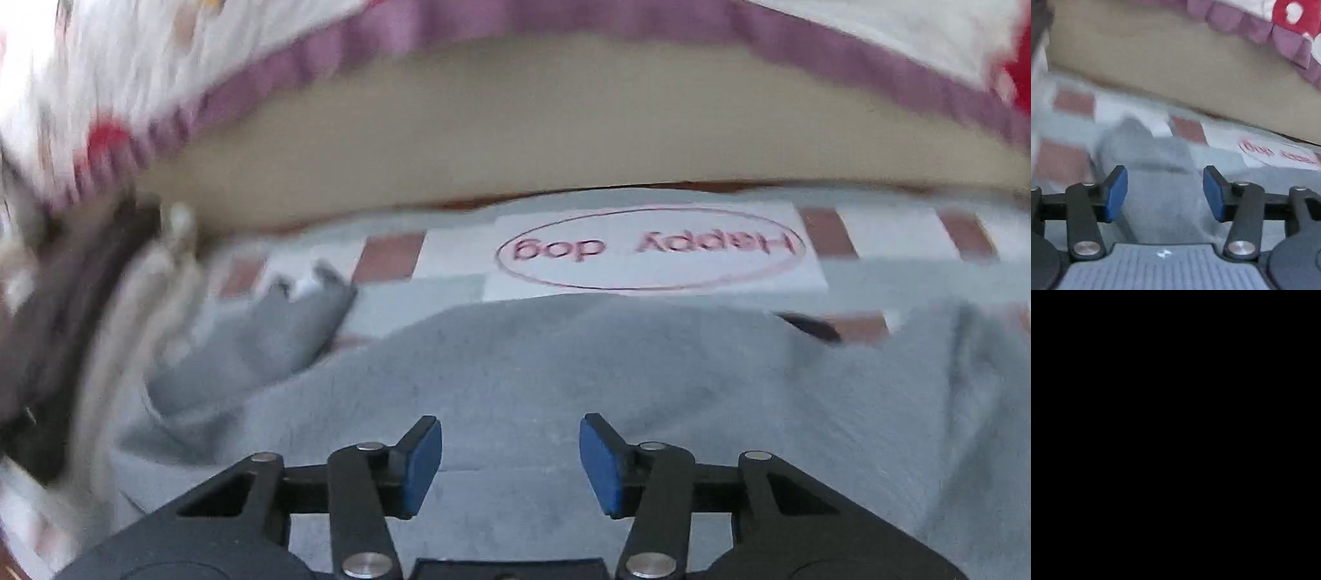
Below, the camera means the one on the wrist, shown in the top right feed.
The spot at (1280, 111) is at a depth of 506 mm.
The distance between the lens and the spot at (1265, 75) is 454 mm.
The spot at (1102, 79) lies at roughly 446 mm from the camera.
